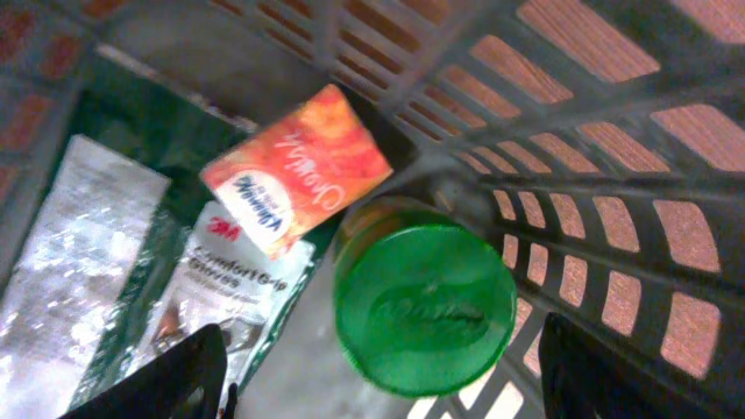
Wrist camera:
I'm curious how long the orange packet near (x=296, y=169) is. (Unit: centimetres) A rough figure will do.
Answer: Maybe 6 cm.
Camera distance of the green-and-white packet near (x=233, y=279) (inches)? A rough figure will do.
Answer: Somewhere near 7 in.
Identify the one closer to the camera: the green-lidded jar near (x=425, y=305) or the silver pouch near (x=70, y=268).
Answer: The nearer one is the green-lidded jar.
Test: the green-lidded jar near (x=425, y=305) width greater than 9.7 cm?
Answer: no
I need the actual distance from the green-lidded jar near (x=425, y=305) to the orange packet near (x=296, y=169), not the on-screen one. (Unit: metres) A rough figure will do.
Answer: approx 0.07 m
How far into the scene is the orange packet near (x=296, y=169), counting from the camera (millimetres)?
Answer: About 151 mm from the camera.
